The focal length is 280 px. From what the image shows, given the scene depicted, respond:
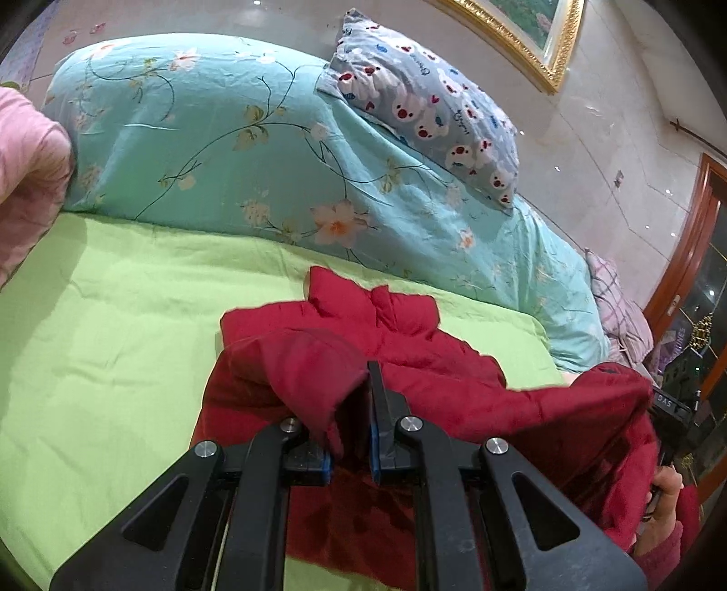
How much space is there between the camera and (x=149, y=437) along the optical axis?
0.218 metres

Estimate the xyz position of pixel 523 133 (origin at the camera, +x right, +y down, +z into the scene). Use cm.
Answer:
(58.3, -54.6, 68.7)

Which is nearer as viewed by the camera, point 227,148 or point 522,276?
point 227,148

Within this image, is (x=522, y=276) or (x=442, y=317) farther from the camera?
(x=522, y=276)

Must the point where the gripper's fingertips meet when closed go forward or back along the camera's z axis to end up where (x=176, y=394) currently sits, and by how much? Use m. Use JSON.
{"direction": "forward", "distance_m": 0.144}

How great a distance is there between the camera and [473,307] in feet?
2.307

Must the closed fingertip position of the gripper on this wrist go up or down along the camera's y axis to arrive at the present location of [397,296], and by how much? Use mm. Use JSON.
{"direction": "up", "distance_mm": 37}

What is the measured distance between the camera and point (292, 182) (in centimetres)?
44.0

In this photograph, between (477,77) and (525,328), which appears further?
(525,328)

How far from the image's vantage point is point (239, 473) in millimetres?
62

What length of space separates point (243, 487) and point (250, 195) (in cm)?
46.5

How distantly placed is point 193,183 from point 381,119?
35.5cm

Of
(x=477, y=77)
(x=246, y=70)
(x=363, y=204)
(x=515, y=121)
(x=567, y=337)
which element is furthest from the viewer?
(x=567, y=337)

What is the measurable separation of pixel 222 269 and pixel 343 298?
0.703 ft

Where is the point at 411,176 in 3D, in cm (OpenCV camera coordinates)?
(12.0, -23.5, 50.3)

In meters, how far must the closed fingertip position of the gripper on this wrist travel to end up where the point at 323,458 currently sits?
0.061

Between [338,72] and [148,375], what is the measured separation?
0.546 m

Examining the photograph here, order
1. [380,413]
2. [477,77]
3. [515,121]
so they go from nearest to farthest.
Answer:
[380,413] → [477,77] → [515,121]

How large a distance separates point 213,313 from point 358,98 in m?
0.432

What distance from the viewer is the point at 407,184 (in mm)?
509

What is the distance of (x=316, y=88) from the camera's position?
0.359 meters

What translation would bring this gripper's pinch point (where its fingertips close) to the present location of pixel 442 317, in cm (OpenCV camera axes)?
(21.7, 1.3, 49.7)

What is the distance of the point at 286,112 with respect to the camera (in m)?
0.364

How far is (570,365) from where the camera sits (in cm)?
77.8

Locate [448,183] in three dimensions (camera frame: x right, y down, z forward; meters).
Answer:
(0.217, -0.250, 0.555)

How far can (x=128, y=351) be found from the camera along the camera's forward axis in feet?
0.899

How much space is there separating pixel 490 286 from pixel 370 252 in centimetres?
40.0
